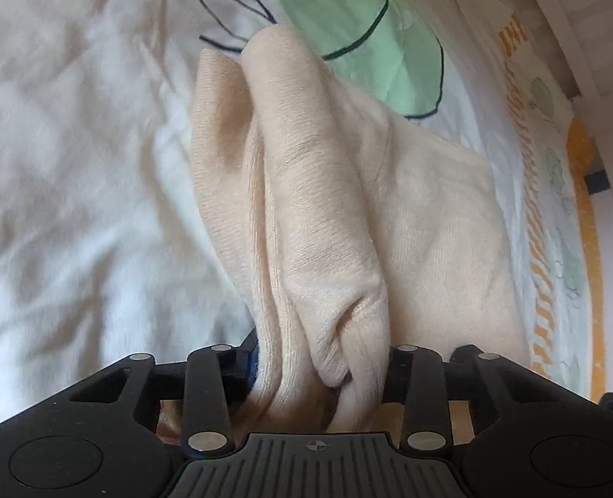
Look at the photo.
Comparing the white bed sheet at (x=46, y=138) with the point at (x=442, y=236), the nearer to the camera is the white bed sheet at (x=46, y=138).
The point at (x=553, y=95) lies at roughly 864 millimetres from the camera.
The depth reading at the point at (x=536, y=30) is 841 millimetres.
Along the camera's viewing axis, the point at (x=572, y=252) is 674 millimetres out.
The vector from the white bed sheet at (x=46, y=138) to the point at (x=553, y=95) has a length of 1207 millimetres.
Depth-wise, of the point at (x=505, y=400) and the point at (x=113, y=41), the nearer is the point at (x=505, y=400).
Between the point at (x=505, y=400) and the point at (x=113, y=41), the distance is 192 millimetres.
